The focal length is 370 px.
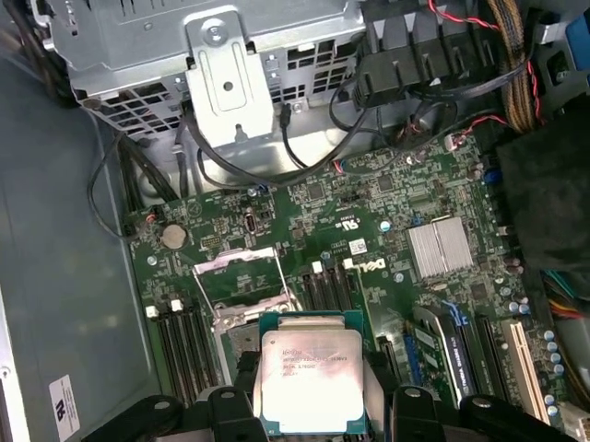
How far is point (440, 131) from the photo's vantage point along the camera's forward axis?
0.309m

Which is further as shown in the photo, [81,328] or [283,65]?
[283,65]

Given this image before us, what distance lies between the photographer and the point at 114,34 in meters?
0.231

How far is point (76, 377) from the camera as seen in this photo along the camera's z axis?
0.205 meters

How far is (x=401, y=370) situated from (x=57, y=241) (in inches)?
10.44

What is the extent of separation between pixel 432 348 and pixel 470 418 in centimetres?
14.9

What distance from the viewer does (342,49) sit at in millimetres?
253

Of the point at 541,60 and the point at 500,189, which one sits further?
the point at 500,189

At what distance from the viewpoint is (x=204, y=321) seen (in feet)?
0.982

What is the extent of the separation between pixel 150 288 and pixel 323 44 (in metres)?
0.229

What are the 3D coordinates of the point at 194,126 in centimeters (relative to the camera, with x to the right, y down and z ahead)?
(-6.4, -6.4, 23.8)

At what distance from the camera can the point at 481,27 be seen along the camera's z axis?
0.233m

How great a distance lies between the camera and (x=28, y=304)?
17.6cm

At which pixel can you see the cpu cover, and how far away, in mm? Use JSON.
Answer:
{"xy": [241, 288], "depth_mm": 301}

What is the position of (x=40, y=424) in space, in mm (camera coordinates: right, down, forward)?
(-119, 94, 170)

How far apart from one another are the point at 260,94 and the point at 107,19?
0.110 meters

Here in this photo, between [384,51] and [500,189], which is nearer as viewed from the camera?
[384,51]

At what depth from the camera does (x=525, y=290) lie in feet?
0.974
